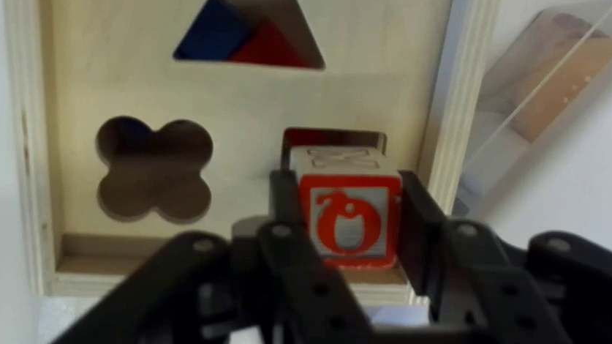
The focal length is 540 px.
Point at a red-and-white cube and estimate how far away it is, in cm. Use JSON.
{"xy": [350, 225], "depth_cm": 15.7}
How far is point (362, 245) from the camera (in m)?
0.16
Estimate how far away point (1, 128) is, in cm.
30.0
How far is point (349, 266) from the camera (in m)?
0.16
